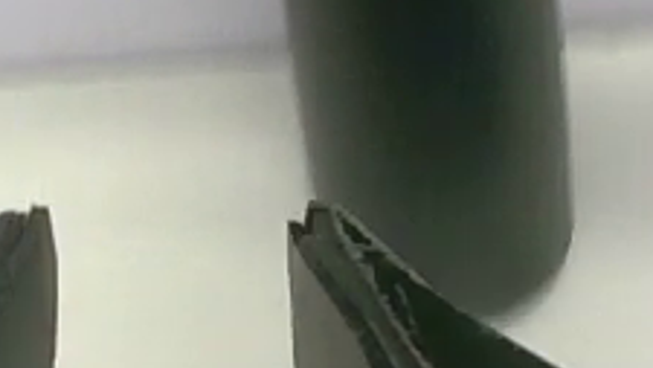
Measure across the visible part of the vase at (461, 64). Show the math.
Physical size: about 8.2 cm
Endpoints: (294, 80), (560, 55)
Size in pixels = sqrt((560 - 294)^2 + (80 - 55)^2) = 267 px
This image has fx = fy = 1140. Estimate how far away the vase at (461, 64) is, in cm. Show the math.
Distance = focal length * physical size / size in pixels = 1140 * 8.2 / 267 = 35.0 cm
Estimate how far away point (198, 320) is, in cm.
46.5
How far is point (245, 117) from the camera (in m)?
0.527
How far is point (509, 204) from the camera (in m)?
0.376
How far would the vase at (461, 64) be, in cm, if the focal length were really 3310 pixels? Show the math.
Distance = focal length * physical size / size in pixels = 3310 * 8.2 / 267 = 101.7 cm
